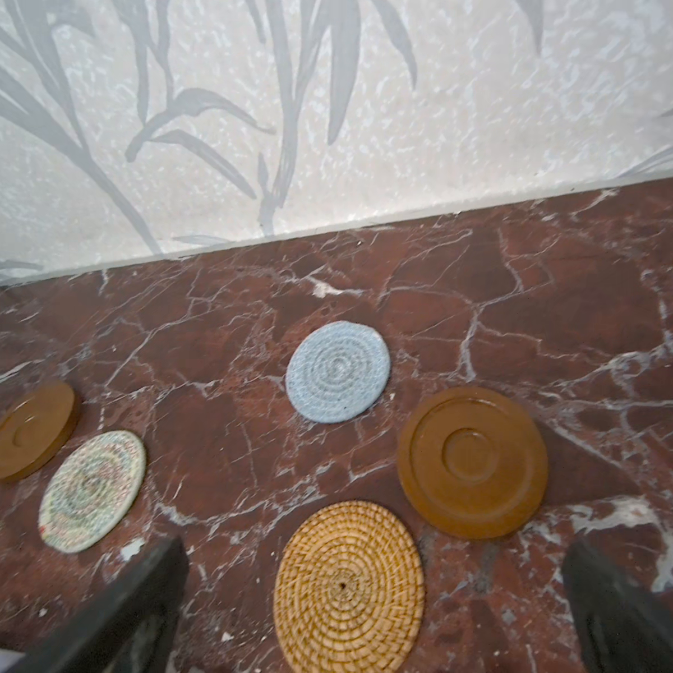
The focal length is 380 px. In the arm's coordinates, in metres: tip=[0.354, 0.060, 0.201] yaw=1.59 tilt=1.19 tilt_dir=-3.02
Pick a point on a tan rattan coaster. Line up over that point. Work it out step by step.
Tan rattan coaster: pixel (351, 576)
Spot straight below the gripper: (444, 632)
Offset right in the picture ≈ -0.059 m
Offset up in the picture ≈ 0.031 m
Picture right, in the arm's axes = (cos(yaw), sin(yaw)) = (cos(1.59), sin(1.59)) = (-0.019, 1.000)
Picture up, in the arm's axes = (-sin(yaw), cos(yaw)) = (-1.000, -0.019)
Move = offset right × picture right + offset up × picture up = -0.059 × (-0.019, 1.000) + 0.031 × (-1.000, -0.019) = (-0.030, -0.060) m
New position = tip + move = (0.354, 0.060) + (-0.030, -0.060) = (0.324, 0.000) m
Length of the move = √((-0.030)² + (-0.060)²) = 0.067 m
Already lined up (within 0.02 m)? 0.067 ≥ 0.02, so no
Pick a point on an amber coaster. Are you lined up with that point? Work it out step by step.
Amber coaster: pixel (470, 442)
Spot straight below the gripper: (444, 632)
Offset right in the picture ≈ 0.037 m
Offset up in the picture ≈ 0.108 m
Picture right, in the arm's axes = (cos(yaw), sin(yaw)) = (cos(1.59), sin(1.59)) = (-0.019, 1.000)
Picture up, in the arm's axes = (-sin(yaw), cos(yaw)) = (-1.000, -0.019)
Move = offset right × picture right + offset up × picture up = 0.037 × (-0.019, 1.000) + 0.108 × (-1.000, -0.019) = (-0.109, 0.035) m
New position = tip + move = (0.354, 0.060) + (-0.109, 0.035) = (0.245, 0.095) m
Length of the move = √((-0.109)² + 0.035²) = 0.114 m
Lined up (within 0.02 m)? 0.114 ≥ 0.02, so no
